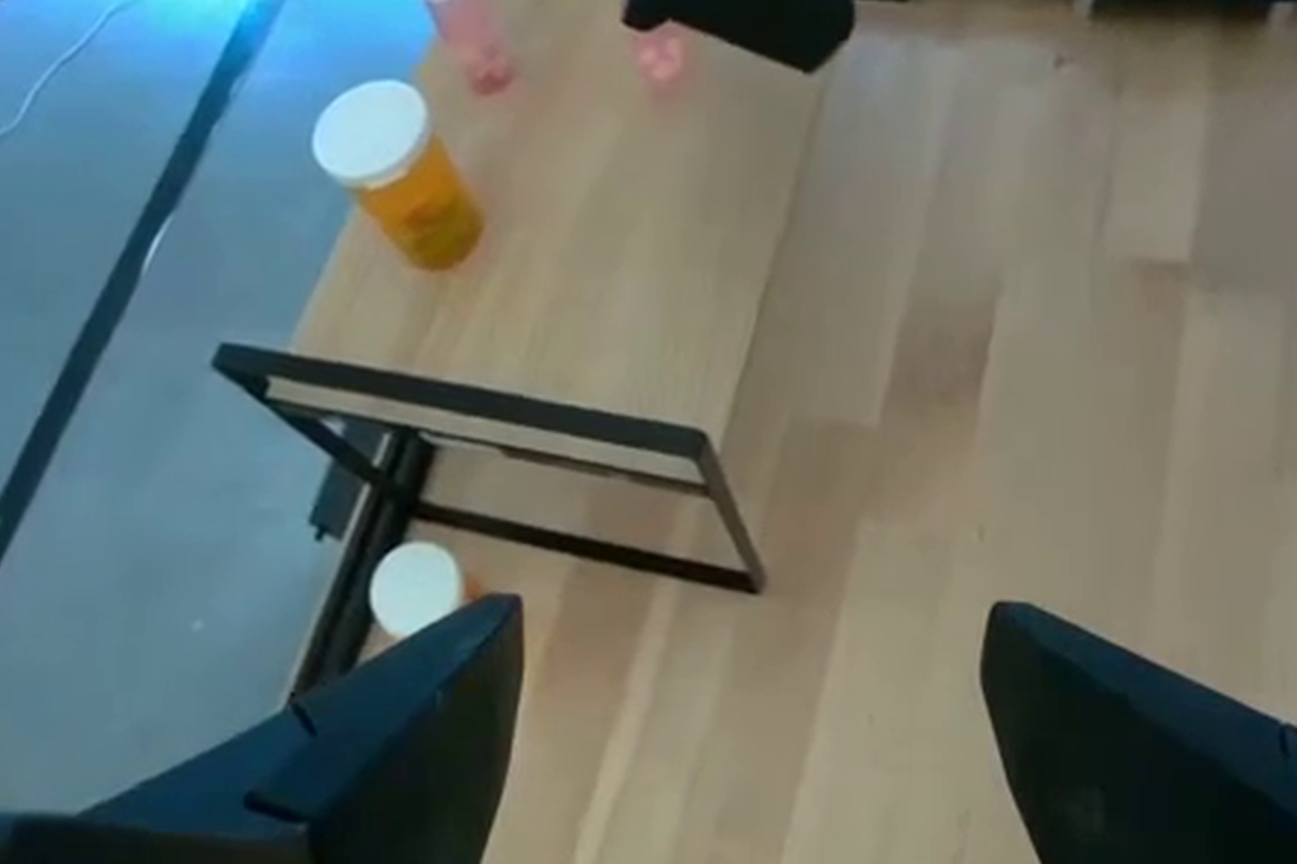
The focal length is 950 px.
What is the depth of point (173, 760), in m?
1.37
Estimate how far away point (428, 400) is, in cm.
34.6
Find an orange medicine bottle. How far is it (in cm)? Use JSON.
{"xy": [382, 152], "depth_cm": 35.4}
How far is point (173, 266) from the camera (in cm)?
175.8
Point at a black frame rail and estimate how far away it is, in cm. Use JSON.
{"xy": [394, 475], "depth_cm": 51.9}
